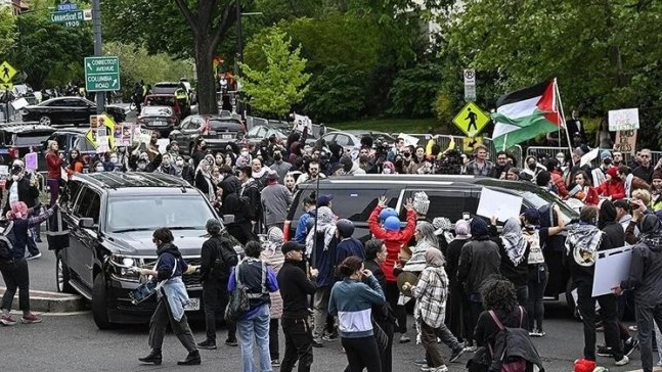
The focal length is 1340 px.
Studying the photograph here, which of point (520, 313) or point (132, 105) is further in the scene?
point (132, 105)

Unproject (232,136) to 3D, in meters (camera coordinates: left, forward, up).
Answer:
(3.13, 42.58, 1.58)

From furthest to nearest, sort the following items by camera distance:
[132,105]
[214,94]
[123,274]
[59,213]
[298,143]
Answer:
[132,105] → [214,94] → [298,143] → [59,213] → [123,274]

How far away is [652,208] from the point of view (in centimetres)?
1586

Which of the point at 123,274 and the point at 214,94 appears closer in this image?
the point at 123,274

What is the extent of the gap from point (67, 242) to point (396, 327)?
529 centimetres

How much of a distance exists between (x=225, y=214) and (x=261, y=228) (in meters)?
1.66

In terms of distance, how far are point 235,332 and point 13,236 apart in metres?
3.34

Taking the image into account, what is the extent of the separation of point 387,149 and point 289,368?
17.1 metres

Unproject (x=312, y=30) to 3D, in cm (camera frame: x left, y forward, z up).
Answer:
(78, 5654, 661)

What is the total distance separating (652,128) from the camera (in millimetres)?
33467

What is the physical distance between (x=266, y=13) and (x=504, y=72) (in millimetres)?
33242

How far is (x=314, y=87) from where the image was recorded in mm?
56007

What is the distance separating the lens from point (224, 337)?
54.8ft

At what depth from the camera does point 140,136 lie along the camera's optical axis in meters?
33.8

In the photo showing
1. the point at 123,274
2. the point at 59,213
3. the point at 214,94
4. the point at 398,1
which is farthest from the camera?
the point at 214,94

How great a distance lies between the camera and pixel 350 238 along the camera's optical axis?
1519 cm

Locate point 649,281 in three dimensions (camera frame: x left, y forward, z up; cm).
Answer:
(-310, 1299, -93)

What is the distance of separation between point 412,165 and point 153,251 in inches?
350

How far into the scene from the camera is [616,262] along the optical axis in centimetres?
1299

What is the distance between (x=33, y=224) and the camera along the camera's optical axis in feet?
60.8

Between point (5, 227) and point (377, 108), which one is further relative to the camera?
point (377, 108)

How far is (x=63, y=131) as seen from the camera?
35.9m
